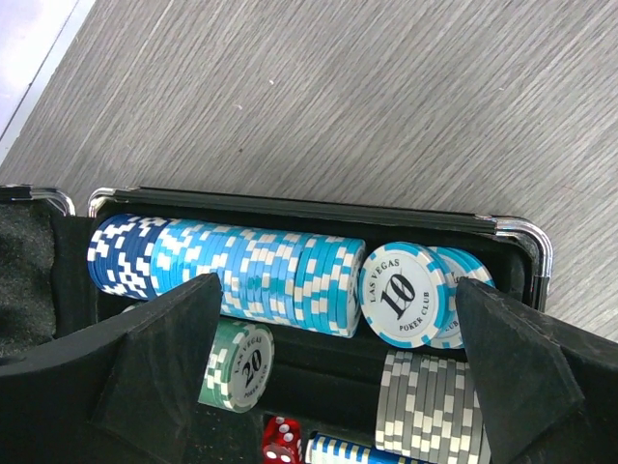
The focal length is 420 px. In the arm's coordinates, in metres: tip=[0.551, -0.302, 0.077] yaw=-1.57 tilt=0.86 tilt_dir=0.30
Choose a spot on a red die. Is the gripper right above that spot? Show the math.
Red die: pixel (280, 437)
Going straight down, the gripper lands at: (337, 283)
Error right in the image ≈ -0.038 m
Error up in the image ≈ -0.080 m
Image right, in the arm's axes = (cos(yaw), sin(yaw)) = (cos(-1.57), sin(-1.57)) = (0.001, -1.000)
Image up, in the arm's axes = (-sin(yaw), cos(yaw)) = (1.000, 0.001)
Move = error right · image right + error up · image up = -0.038 · (0.001, -1.000) + (-0.080) · (1.000, 0.001) = (-0.080, 0.038) m
New position = tip + move = (0.551, -0.302) + (-0.080, 0.038) = (0.471, -0.264) m
Distance to move = √((-0.080)² + 0.038²) = 0.089 m
Lined up (within 0.02 m)? 0.089 ≥ 0.02, so no
